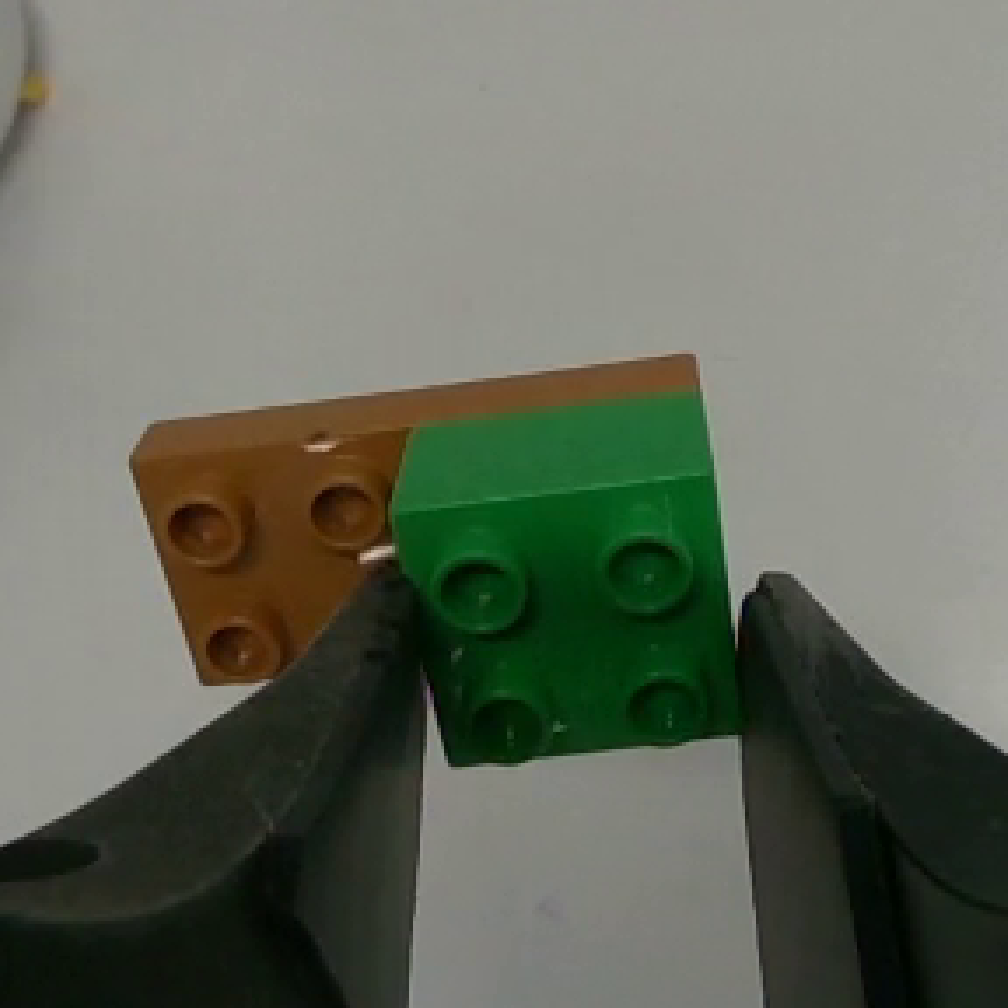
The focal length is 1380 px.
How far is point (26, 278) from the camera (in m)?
0.483
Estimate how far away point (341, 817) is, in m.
0.088
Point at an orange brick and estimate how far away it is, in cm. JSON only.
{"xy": [264, 502], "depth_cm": 14.7}
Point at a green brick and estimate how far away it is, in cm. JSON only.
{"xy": [554, 533], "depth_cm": 13.1}
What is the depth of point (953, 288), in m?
0.378
